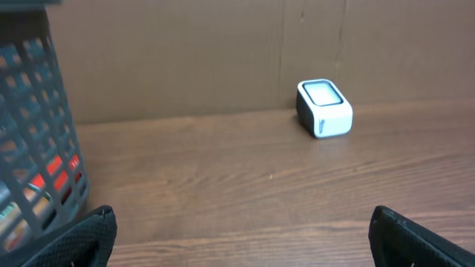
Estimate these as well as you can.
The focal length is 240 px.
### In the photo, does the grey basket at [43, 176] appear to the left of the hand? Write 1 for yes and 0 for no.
1

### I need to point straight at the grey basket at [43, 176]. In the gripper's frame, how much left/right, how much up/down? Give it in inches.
Left by 7.6in and down by 2.8in.

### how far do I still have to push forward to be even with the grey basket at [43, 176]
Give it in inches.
Around 4.9in.

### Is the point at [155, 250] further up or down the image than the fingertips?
Down.

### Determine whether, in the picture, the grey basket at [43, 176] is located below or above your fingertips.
Above.

